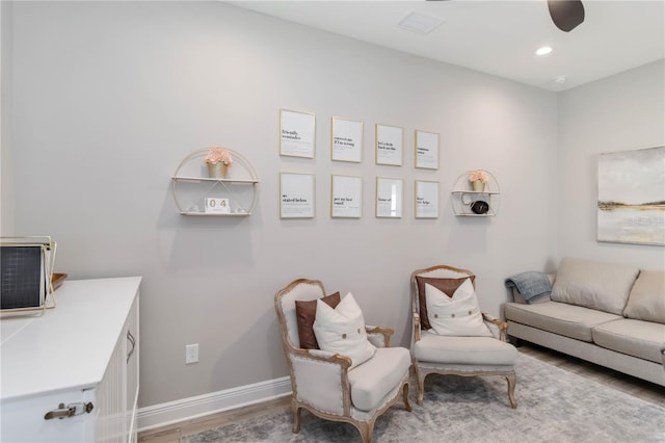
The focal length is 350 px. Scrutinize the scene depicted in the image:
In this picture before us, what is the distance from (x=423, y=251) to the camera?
327cm

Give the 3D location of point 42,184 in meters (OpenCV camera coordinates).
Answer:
(-1.68, -0.21, 2.00)

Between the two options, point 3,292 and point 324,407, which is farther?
point 324,407

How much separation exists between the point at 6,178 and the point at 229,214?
1.16 meters

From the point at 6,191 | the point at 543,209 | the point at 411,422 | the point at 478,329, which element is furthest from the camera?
the point at 543,209

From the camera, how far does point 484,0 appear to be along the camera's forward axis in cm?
237

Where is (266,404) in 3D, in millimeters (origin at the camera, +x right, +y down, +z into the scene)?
(-483, 1336, 2535)

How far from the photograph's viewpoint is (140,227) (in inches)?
87.1

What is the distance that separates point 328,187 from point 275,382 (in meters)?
1.55

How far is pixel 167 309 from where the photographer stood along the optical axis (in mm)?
2285

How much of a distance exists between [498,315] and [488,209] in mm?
1176

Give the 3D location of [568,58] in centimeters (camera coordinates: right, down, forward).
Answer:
(224, -154, 329)

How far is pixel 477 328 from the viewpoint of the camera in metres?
2.76

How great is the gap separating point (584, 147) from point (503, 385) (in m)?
2.84

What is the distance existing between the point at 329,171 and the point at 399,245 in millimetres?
953

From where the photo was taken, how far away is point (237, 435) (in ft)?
7.09

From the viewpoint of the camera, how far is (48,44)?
201 centimetres

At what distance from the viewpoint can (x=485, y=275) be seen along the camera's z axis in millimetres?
3639

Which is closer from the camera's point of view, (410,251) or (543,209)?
(410,251)

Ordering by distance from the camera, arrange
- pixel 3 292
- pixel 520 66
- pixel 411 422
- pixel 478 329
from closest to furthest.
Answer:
pixel 3 292 < pixel 411 422 < pixel 478 329 < pixel 520 66

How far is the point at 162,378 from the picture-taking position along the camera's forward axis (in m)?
2.28

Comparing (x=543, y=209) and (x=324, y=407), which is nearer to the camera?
(x=324, y=407)

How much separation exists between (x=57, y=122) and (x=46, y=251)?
41.5 inches
